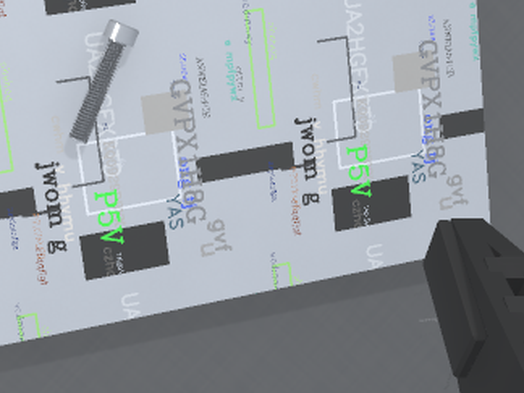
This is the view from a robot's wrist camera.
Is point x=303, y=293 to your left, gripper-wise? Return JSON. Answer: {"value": false}
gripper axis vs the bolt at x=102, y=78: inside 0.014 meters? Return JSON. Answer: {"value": false}
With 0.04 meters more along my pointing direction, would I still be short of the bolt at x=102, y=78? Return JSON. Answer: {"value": true}
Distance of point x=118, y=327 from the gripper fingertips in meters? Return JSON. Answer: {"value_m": 0.113}
